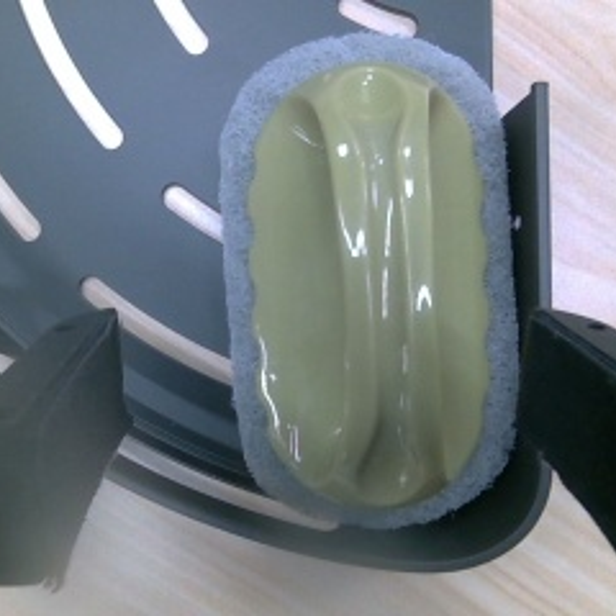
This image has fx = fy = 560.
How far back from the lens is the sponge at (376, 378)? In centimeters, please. 14 centimeters.
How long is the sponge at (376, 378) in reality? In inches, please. 5 inches.
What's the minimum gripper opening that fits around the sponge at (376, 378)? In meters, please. 0.08 meters.
